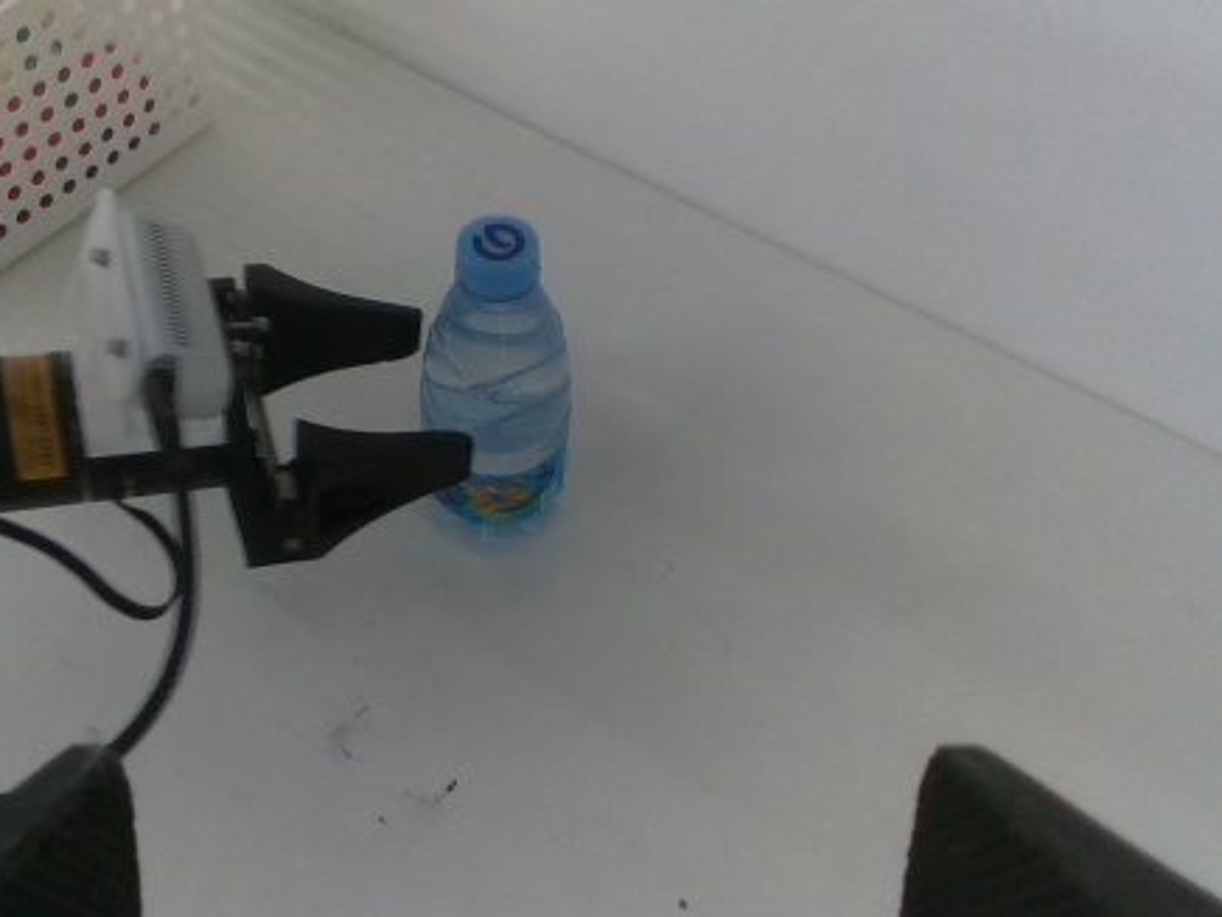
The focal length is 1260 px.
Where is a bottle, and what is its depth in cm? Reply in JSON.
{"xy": [500, 394], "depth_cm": 49.6}
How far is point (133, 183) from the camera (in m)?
0.72
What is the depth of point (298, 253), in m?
0.69
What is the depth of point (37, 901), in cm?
9.6
